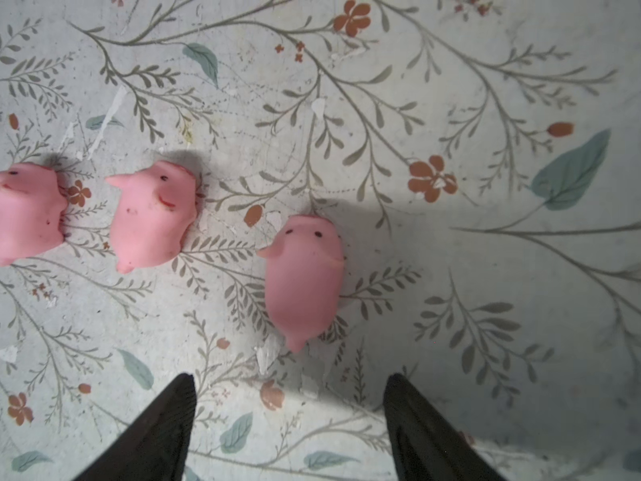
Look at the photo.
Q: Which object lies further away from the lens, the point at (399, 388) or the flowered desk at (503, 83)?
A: The flowered desk at (503, 83), by depth.
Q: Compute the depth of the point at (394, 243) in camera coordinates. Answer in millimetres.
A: That's 121 mm.
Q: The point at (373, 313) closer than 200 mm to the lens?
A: Yes.
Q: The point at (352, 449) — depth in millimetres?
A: 124 mm, roughly.
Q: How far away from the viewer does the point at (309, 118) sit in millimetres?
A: Close to 123 mm.
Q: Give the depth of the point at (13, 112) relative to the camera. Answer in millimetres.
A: Depth: 138 mm.
